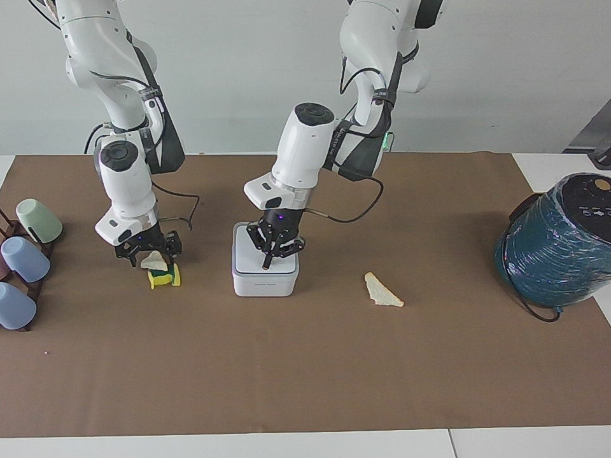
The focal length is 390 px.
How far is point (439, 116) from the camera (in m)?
1.95
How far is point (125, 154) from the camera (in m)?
0.71
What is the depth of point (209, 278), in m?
0.98
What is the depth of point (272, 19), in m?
1.53
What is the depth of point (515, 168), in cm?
123.1
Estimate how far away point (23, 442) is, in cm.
76.6
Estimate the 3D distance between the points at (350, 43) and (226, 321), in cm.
64.8
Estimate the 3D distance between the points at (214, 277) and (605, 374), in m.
0.91
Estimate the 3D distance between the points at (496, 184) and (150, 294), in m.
1.06
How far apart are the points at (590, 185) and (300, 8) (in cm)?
113.8
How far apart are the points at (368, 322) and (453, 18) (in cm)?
134.4
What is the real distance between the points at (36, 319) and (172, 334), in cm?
31.9
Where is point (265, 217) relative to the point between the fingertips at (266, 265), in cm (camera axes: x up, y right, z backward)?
10.3, -0.5, 9.0
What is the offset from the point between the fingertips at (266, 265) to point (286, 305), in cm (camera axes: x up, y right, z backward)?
-10.3, 5.2, -8.0
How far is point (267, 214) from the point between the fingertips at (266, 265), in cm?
15.0
